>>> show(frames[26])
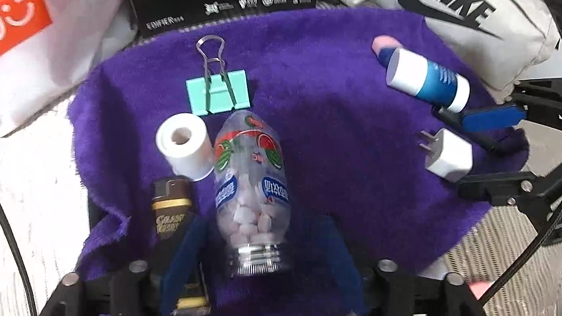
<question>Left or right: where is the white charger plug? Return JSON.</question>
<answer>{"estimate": "right"}</answer>
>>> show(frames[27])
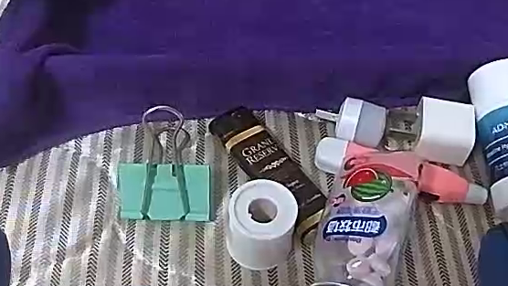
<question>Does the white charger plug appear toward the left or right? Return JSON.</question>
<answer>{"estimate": "right"}</answer>
